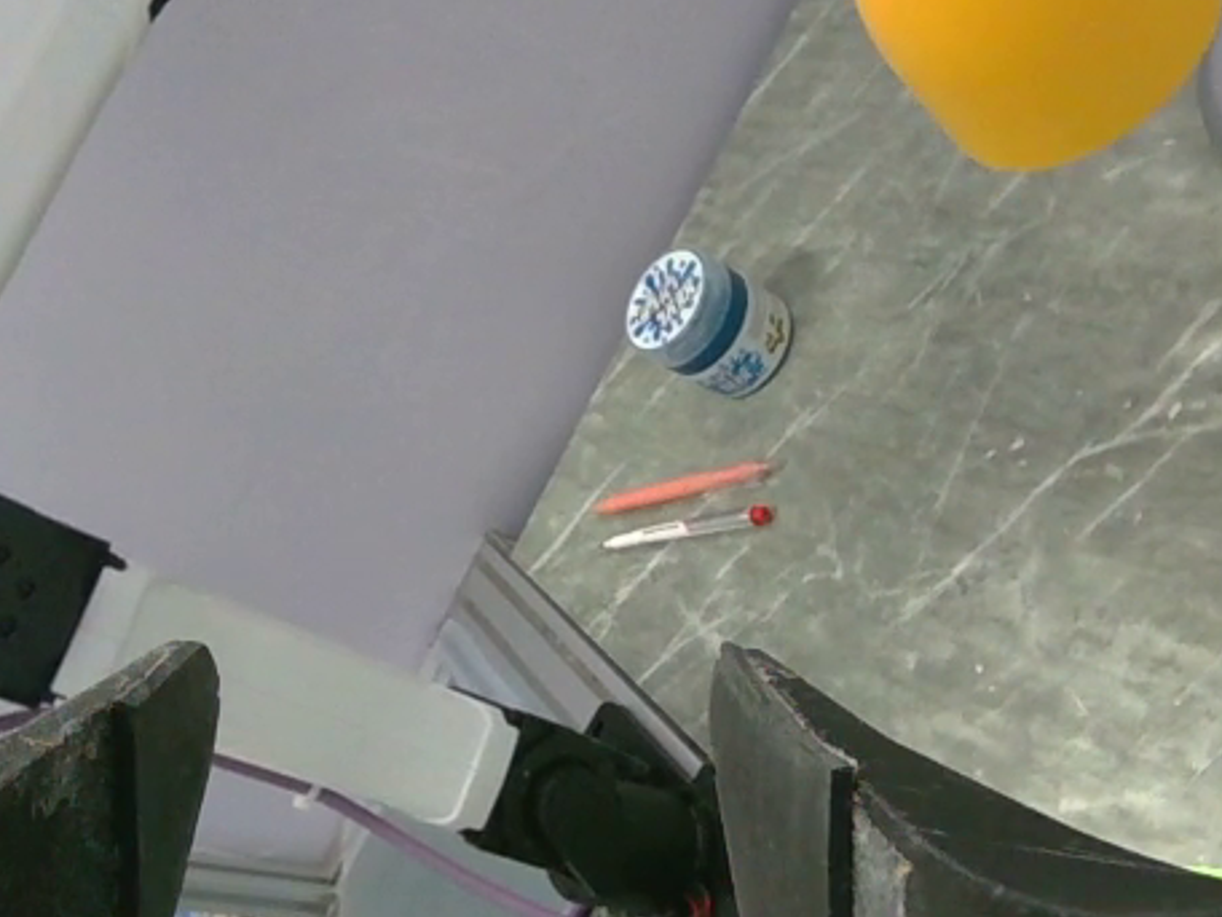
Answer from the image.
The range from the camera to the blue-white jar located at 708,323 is 619 mm.
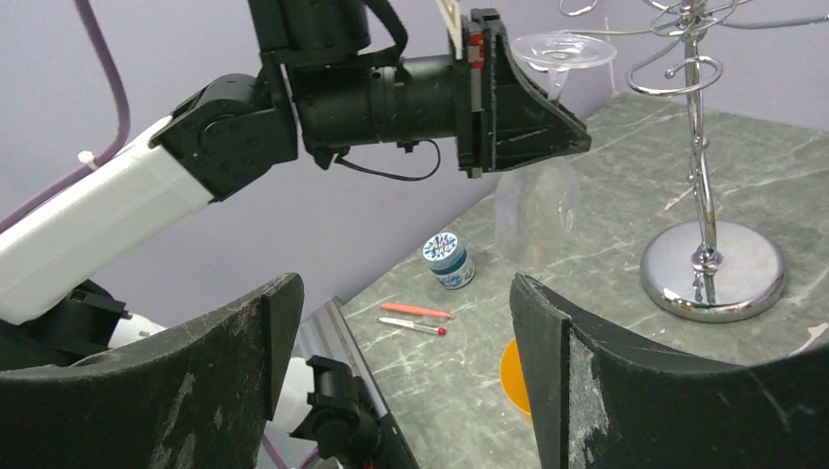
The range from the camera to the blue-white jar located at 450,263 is 643 mm.
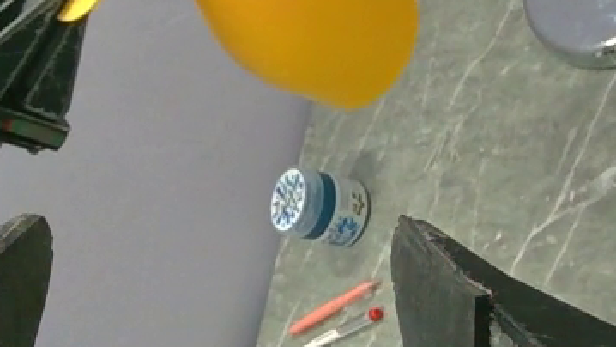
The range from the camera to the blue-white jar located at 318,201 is 666 mm.
